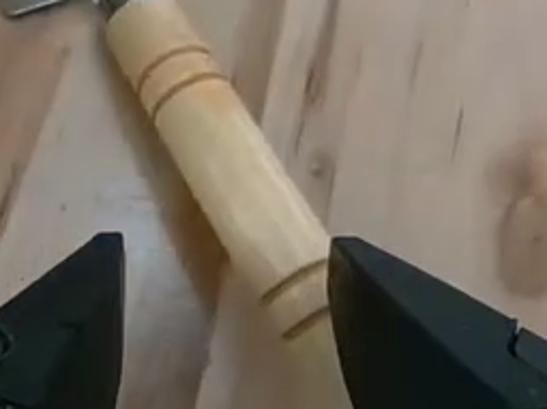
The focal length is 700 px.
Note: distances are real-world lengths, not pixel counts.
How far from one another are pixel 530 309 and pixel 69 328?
4.52 inches

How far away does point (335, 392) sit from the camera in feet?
0.455

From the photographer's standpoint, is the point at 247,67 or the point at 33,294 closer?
the point at 33,294

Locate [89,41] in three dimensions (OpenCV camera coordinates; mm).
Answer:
(-41, -36, 148)

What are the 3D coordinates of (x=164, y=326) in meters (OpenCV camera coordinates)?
(-0.021, 0.023, 0.133)

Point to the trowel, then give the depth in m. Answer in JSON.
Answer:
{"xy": [151, 46], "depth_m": 0.141}

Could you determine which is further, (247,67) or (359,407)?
(247,67)

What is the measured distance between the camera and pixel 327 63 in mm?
165

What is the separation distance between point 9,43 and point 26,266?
0.164 ft

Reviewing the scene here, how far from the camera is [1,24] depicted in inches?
5.64

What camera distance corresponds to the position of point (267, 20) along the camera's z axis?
0.164 m

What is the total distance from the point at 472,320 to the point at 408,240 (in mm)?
76

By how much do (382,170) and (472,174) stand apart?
0.022m

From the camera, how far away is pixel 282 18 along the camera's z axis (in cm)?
16.6

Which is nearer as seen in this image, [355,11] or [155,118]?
[155,118]

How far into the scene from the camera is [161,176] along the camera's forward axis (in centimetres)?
14.3

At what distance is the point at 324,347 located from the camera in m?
0.130

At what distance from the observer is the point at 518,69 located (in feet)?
0.594
